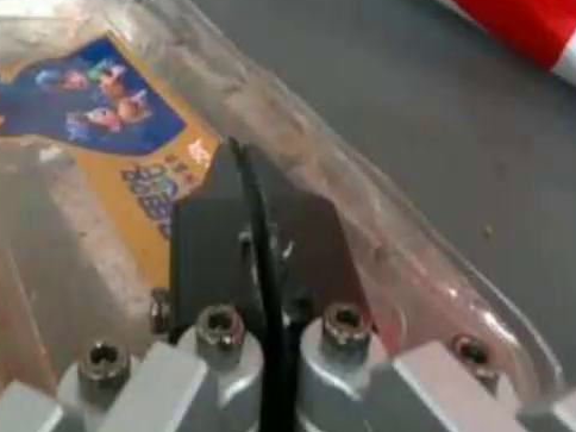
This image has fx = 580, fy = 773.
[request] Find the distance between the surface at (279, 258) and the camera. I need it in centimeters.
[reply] 11.3 centimetres from the camera.
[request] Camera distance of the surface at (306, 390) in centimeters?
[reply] Depth: 9.7 centimetres.
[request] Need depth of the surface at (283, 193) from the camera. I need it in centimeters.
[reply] The surface at (283, 193) sits about 13.0 centimetres away.
